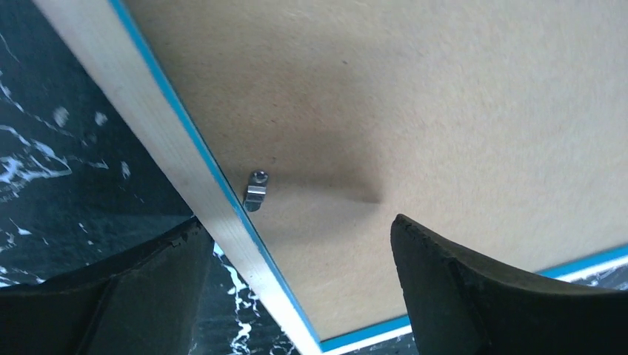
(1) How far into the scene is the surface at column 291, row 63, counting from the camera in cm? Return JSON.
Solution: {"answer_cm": 10.7}
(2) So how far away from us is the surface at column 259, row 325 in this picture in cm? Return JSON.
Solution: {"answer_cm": 24.4}
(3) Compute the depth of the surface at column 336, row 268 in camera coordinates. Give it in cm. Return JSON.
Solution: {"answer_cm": 19.3}
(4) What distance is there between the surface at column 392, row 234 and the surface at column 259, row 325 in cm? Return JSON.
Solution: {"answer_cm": 14.8}
